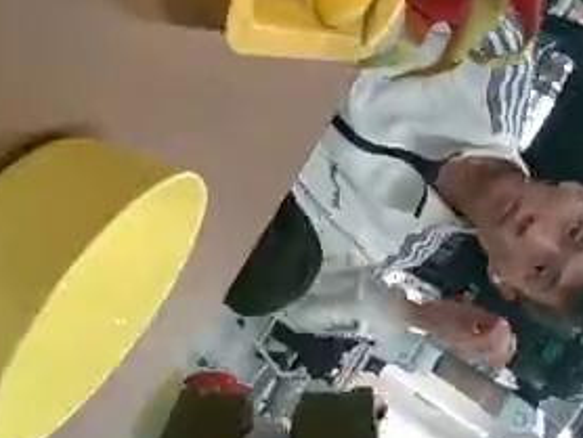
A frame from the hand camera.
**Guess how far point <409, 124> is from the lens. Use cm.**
Close to 109.6 cm.

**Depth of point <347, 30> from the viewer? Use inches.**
Somewhere near 15.9 in.

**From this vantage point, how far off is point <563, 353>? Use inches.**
Roughly 83.4 in from the viewpoint.

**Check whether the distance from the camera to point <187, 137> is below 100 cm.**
yes

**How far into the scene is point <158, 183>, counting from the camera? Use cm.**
Its depth is about 26.9 cm.

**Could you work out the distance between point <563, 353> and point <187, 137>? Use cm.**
My estimate is 191.7 cm.

